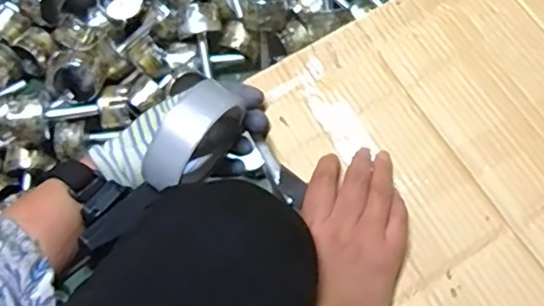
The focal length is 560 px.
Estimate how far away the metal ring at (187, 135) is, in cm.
45.2
